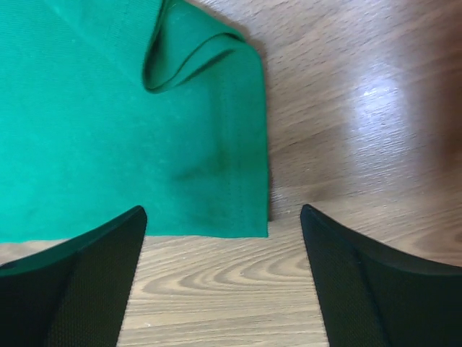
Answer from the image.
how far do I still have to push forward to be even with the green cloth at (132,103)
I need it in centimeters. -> ~4.5 centimetres
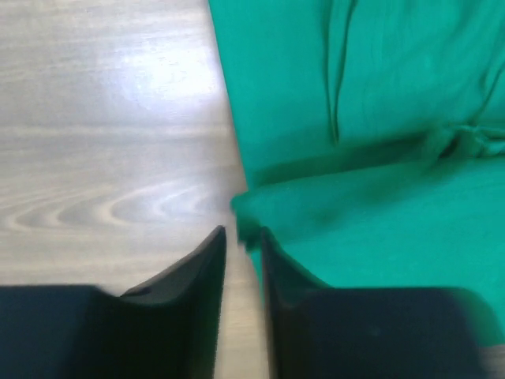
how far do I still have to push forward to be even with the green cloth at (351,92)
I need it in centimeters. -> ~7.5 centimetres
